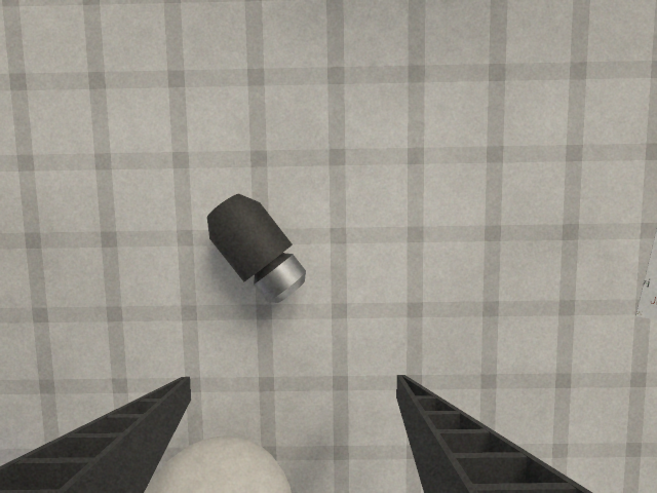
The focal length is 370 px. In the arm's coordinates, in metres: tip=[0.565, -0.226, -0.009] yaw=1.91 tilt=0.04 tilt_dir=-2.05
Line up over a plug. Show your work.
Plug: pixel (256, 247)
Spot straight below the gripper: (301, 354)
Gap right in the picture ≈ -0.013 m
Gap up in the picture ≈ 0.048 m
Picture right, in the arm's axes = (cos(yaw), sin(yaw)) = (cos(1.91), sin(1.91)) = (-0.333, 0.943)
Picture up, in the arm's axes = (-sin(yaw), cos(yaw)) = (-0.943, -0.333)
Move = gap right × picture right + gap up × picture up = -0.013 × (-0.333, 0.943) + 0.048 × (-0.943, -0.333) = (-0.041, -0.028) m
Goal = tip + move = (0.565, -0.226) + (-0.041, -0.028) = (0.524, -0.254) m
Distance to move = √((-0.041)² + (-0.028)²) = 0.050 m
Already lined up (within 0.02 m)? 0.050 ≥ 0.02, so no
